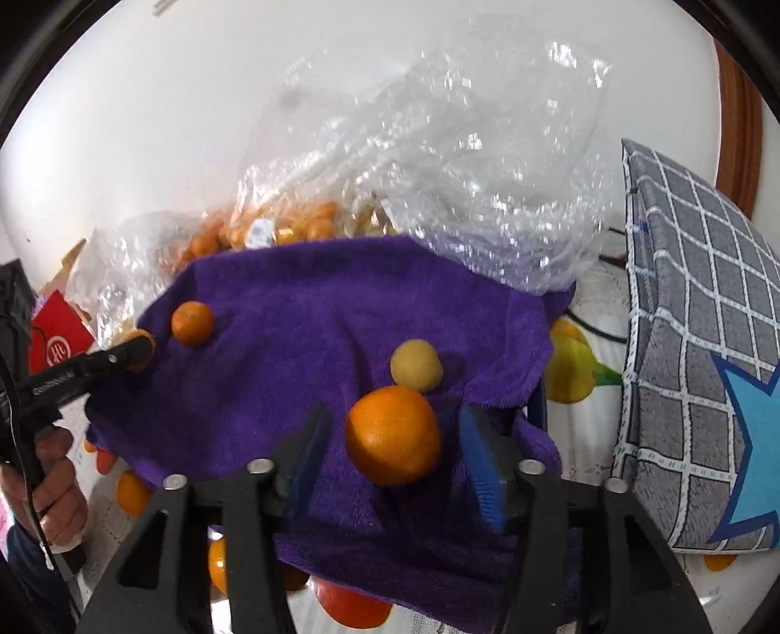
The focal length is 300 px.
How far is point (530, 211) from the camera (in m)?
0.180
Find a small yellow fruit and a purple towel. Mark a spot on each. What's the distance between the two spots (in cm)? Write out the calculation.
Small yellow fruit: pixel (415, 366), depth: about 14.6 cm
Purple towel: pixel (312, 322), depth: about 21.3 cm
Difference in the image plane: about 7.4 cm
Depth difference = 21.3 - 14.6 = 6.7 cm
Straight-line distance = sqrt(difference in the image plane^2 + depth difference^2) = sqrt(7.4^2 + 6.7^2) = 10.0 cm
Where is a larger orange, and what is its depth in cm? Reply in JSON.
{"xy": [394, 439], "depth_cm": 9.7}
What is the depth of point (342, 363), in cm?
17.8
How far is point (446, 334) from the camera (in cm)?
18.3
